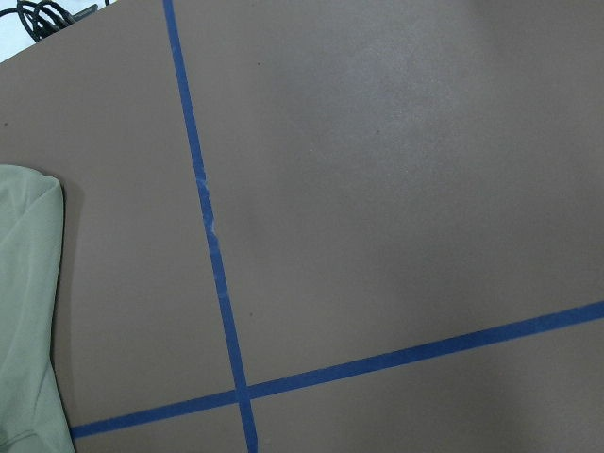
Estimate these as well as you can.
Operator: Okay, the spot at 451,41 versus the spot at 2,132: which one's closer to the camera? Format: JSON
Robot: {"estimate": "spot at 451,41"}
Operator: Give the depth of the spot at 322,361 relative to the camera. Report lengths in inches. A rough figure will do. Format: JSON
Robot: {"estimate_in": 13}
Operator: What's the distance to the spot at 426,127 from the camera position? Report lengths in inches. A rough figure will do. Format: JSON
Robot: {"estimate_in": 13}
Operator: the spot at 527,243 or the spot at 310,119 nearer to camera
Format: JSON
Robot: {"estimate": "spot at 527,243"}
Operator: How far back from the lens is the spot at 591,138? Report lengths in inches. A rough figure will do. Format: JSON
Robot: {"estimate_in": 12}
